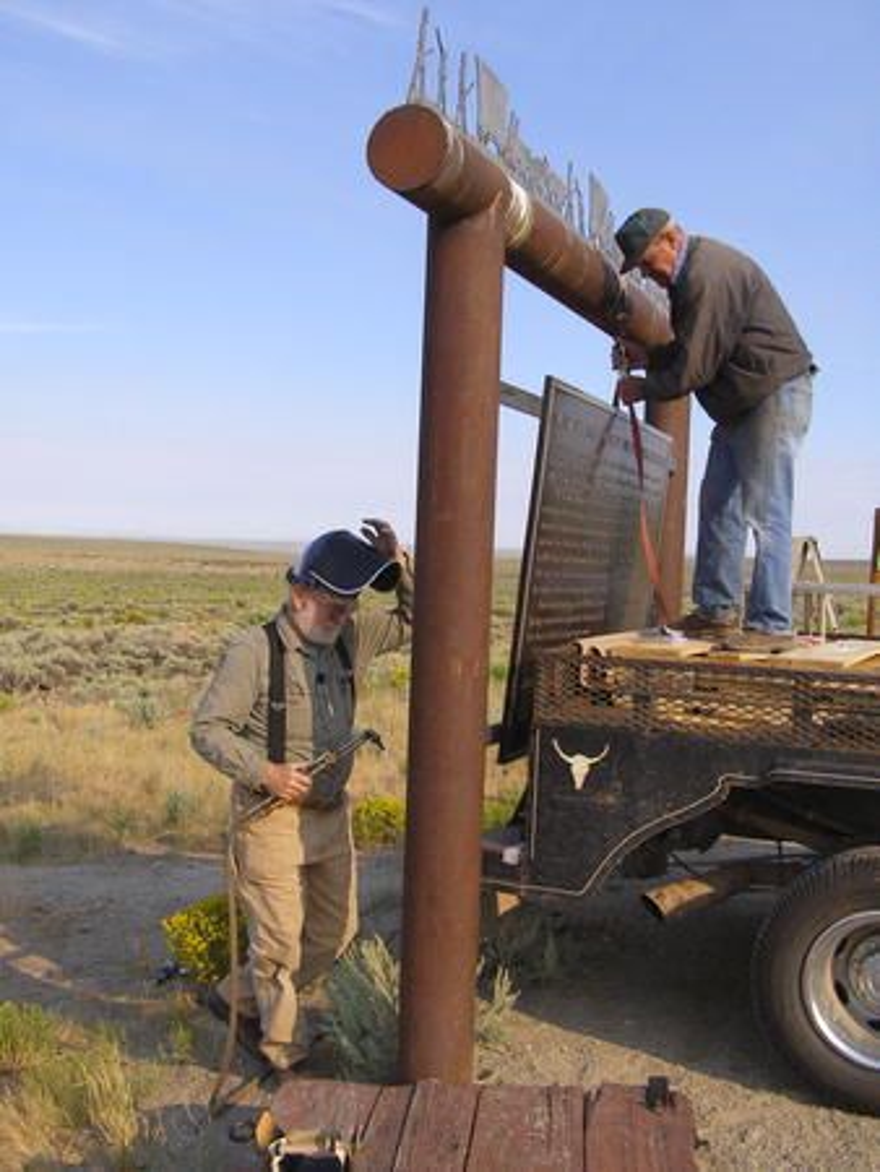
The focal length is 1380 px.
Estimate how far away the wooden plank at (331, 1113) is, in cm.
386.3
